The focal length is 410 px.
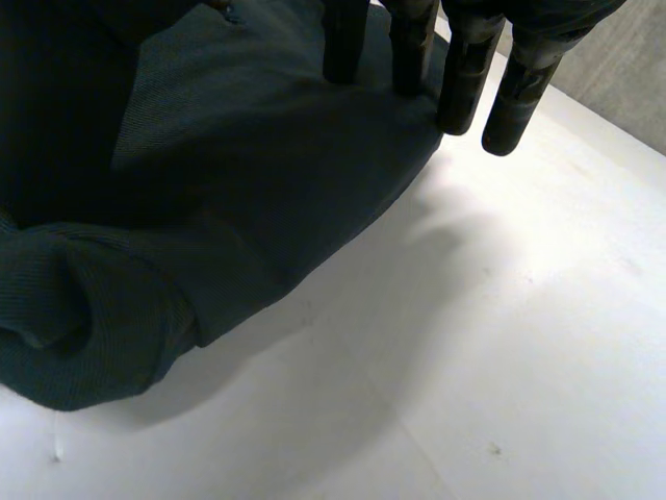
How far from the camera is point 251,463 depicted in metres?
0.104

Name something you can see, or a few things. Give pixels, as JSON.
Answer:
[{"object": "shorts", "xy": [239, 177]}]

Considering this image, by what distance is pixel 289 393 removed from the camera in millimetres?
120

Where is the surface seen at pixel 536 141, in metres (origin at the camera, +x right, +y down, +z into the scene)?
(0.169, -0.086, 0.333)

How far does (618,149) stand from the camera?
410mm

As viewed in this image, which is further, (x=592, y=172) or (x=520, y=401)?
(x=592, y=172)

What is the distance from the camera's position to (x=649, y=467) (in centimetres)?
13.5

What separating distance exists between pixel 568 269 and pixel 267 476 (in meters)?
0.178

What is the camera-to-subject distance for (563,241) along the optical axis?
0.226 m

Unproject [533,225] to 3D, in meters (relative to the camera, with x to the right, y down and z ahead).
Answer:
(0.113, -0.012, 0.226)

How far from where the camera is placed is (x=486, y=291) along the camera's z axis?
0.173 meters

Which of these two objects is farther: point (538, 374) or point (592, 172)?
point (592, 172)

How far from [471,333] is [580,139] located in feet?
1.084

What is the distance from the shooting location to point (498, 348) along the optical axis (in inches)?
5.97

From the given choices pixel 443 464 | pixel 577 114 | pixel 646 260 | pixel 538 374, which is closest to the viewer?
pixel 443 464

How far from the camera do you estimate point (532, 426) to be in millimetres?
132

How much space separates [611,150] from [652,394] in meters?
0.317

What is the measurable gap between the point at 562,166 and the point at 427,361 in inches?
9.73
